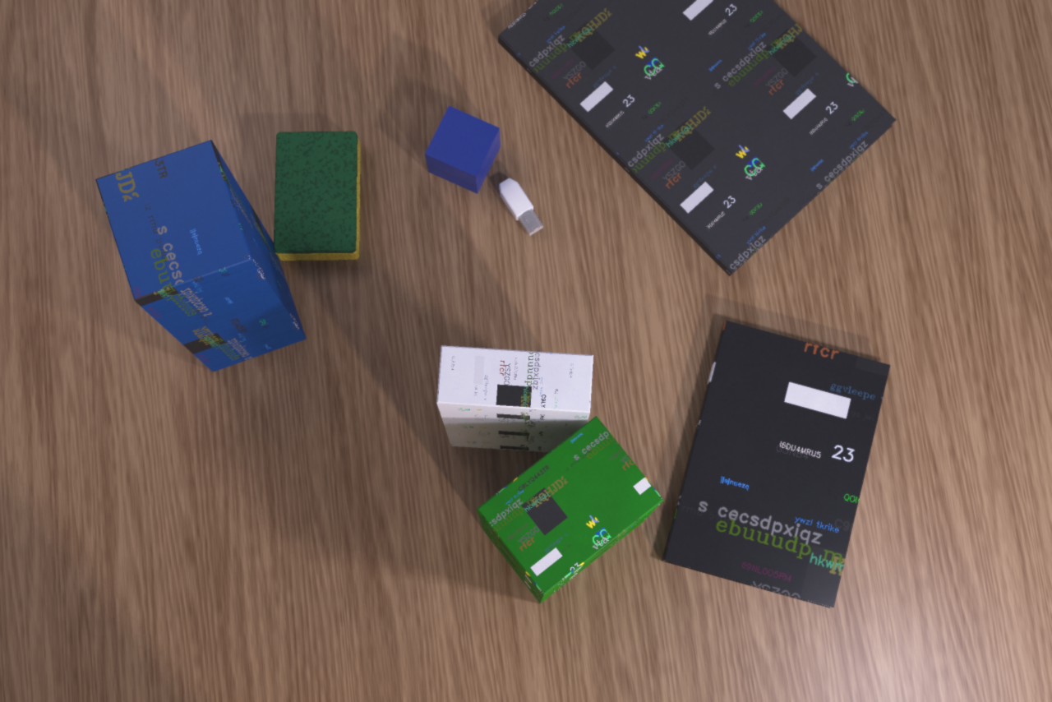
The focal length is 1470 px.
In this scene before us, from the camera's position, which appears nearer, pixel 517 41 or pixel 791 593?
pixel 791 593

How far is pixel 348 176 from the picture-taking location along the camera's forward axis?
3.439ft

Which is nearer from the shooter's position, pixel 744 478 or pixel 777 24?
pixel 744 478

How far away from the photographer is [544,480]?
87.2 centimetres

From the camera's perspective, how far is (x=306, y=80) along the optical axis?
1.090m

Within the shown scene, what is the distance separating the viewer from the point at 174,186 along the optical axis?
84.5cm

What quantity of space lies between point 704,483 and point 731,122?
0.265 m

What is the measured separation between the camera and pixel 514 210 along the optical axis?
1.058 meters

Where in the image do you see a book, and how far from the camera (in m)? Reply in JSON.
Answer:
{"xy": [777, 464], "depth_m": 1.019}

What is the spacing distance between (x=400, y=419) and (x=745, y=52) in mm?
370

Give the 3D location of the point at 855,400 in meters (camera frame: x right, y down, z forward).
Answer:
(0.230, 0.035, 1.028)

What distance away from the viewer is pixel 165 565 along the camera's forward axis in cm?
101.8

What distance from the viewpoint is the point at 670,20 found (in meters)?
1.086

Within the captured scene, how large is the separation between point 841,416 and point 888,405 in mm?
41

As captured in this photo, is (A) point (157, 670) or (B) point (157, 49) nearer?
(A) point (157, 670)

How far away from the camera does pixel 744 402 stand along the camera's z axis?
3.372 feet

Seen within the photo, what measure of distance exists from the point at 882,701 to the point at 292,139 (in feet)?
1.866

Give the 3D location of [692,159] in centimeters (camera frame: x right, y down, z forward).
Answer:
(12.1, -13.9, 106.4)
